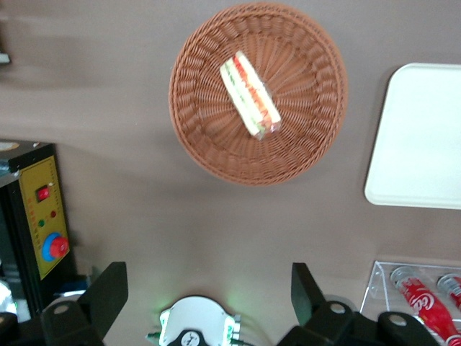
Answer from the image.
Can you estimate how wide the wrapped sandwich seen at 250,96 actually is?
Looks like 51 mm.

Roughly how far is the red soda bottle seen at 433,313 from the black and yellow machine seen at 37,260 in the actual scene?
About 752 mm.

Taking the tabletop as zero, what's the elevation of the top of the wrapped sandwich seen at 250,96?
It reaches 131 mm.

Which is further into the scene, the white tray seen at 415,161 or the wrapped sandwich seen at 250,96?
The white tray is farther.

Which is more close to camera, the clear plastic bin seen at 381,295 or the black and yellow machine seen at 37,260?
Should be the black and yellow machine.

